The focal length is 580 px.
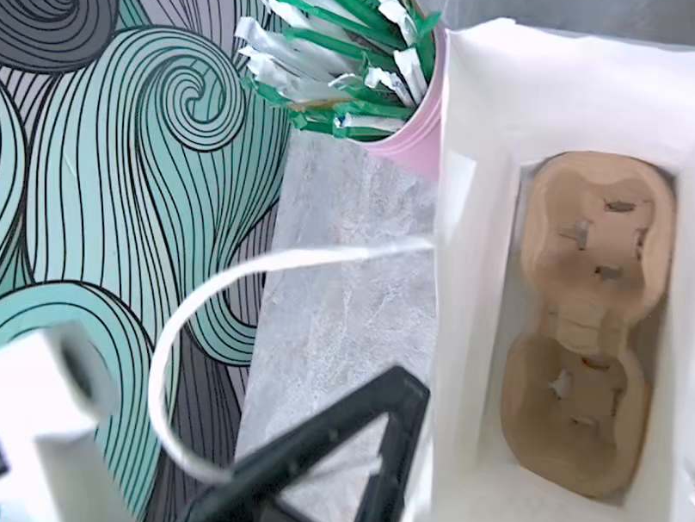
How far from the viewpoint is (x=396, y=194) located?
23.40 inches

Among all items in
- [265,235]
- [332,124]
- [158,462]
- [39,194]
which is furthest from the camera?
[265,235]

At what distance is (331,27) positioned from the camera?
421 mm

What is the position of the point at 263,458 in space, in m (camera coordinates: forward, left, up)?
(0.197, 0.024, -0.059)

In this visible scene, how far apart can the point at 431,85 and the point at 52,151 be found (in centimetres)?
38.7

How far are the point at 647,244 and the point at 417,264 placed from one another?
285 millimetres

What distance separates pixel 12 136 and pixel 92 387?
444mm

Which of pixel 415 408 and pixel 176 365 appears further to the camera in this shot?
pixel 176 365

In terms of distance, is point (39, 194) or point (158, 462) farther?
point (158, 462)

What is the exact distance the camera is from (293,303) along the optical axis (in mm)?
675

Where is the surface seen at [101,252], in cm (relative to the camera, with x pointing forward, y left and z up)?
(64.9, 22.9, 0.7)

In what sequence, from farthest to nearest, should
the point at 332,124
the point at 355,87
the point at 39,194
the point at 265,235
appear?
the point at 265,235
the point at 39,194
the point at 332,124
the point at 355,87

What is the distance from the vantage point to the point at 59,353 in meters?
0.202

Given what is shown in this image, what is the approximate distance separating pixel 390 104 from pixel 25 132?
36.8 cm

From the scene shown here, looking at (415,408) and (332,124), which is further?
(332,124)

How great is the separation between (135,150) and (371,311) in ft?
0.935

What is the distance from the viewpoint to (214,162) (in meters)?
0.719

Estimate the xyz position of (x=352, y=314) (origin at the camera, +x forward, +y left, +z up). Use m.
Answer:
(0.614, -0.011, -0.052)

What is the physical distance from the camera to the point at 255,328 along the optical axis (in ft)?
2.553

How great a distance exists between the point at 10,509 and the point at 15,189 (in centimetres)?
46.4

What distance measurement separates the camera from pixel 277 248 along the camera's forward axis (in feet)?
2.319

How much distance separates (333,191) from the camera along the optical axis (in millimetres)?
656

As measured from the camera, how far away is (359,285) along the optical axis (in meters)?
0.613
